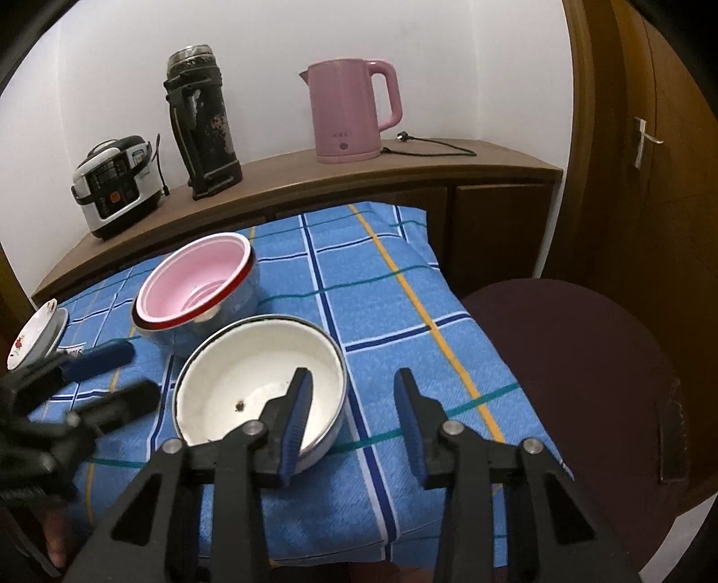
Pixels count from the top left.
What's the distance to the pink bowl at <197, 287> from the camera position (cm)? That's 25.4 centimeters.
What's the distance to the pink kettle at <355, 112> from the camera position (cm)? That's 44.4 centimeters.
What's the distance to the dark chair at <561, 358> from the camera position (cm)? That's 31.9 centimeters.
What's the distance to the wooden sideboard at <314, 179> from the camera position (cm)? That's 42.4 centimeters.
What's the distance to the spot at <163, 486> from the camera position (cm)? That's 4.8 centimeters.
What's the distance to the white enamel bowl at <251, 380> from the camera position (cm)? That's 18.6 centimeters.
